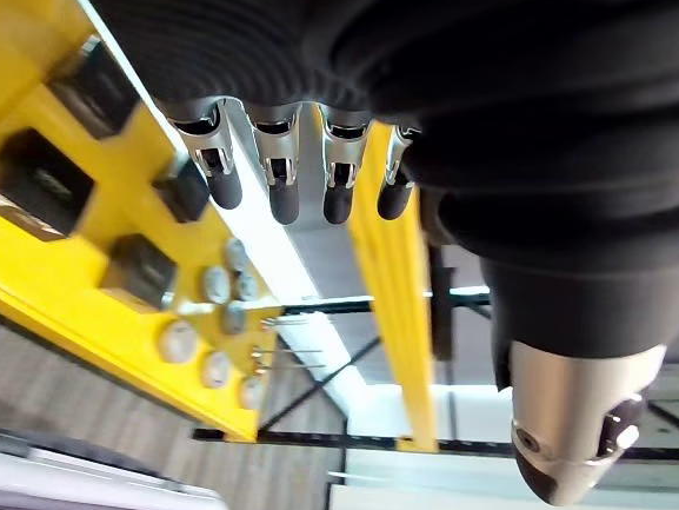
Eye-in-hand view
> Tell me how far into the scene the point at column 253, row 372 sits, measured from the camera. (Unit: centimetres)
I'd say 106.0 cm.
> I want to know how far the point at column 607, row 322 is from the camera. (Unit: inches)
Its depth is about 2.3 in.
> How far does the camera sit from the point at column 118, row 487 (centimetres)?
The point at column 118, row 487 sits about 26.6 cm away.
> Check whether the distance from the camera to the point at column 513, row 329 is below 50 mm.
No.
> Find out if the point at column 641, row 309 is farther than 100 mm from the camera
No.
